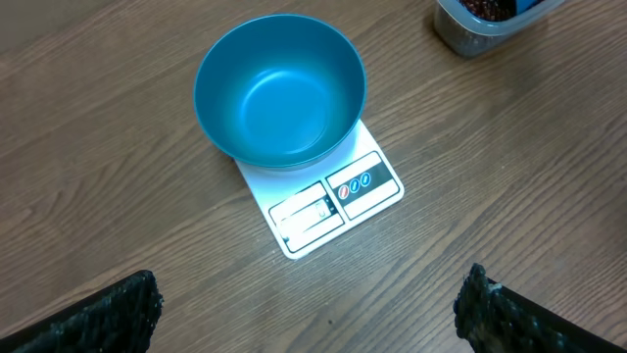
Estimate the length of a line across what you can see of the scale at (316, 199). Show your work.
Real size ≈ 15.1 cm
Edge pixels: (263, 212), (381, 150)
Size in pixels = √((381 - 263)² + (212 - 150)²) = 133 px
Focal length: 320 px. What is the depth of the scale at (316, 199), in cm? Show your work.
Depth = focal length × real size / size in pixels = 320 × 15.1 / 133 = 36.3 cm
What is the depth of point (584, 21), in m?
0.430
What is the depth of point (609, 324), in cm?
32.0
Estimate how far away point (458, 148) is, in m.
0.383
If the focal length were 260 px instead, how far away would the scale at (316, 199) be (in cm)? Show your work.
Depth = focal length × real size / size in pixels = 260 × 15.1 / 133 = 29.5 cm
